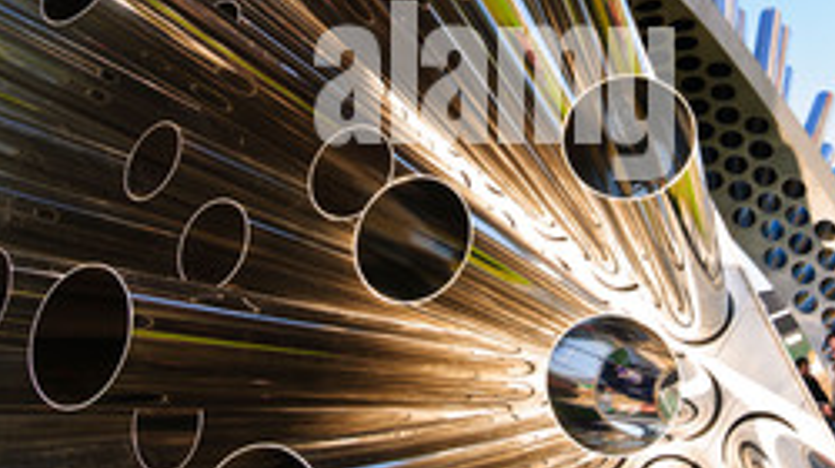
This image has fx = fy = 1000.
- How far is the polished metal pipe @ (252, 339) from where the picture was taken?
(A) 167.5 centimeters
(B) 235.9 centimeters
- (A)
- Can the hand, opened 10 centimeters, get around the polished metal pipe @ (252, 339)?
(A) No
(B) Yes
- (A)
